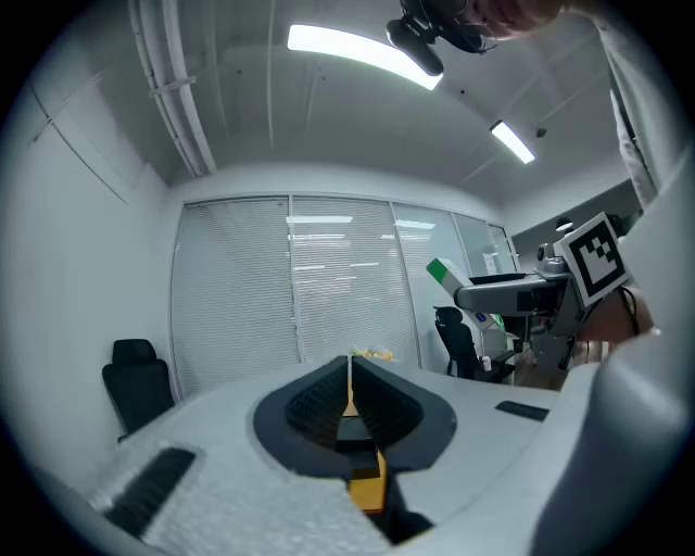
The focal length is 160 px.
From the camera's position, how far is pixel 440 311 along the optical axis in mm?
1303

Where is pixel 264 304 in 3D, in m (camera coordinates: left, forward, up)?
(0.655, 1.204, -0.221)

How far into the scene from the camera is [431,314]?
5.269 feet

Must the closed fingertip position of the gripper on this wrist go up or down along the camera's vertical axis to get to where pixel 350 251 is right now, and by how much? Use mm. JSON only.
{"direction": "up", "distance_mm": 288}

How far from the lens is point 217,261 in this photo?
3.810 feet

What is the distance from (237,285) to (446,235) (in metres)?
2.435

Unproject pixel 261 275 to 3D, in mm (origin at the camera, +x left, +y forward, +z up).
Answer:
(703, 1245, 11)

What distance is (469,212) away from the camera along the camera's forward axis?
7.540ft

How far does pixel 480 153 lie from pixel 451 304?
9.392 feet

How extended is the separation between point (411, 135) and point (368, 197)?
5.029ft

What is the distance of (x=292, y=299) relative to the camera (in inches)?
50.12

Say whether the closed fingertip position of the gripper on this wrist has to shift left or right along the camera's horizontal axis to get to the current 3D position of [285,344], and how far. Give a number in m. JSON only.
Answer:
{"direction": "left", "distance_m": 0.494}

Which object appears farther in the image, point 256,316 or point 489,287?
point 256,316

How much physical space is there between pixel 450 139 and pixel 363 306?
2988mm

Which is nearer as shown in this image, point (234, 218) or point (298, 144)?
point (234, 218)

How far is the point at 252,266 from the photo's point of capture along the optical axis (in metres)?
1.238

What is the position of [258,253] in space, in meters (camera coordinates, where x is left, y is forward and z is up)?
(0.744, 1.275, 0.195)

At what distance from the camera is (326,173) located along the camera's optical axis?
1.636 metres

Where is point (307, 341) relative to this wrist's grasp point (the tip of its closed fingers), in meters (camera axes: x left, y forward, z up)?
(0.321, 1.117, -0.461)

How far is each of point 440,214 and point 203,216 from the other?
278.6 cm

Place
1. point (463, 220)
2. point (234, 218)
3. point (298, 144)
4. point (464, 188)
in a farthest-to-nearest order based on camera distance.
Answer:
point (464, 188), point (463, 220), point (298, 144), point (234, 218)

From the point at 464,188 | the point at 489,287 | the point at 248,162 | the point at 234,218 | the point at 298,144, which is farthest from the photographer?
the point at 464,188

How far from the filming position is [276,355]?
3.743 ft

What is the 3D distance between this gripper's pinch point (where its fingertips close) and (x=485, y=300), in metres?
0.136

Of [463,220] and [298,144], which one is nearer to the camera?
[298,144]

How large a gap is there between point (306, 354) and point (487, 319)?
128.6 cm

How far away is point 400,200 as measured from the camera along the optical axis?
5.984 ft
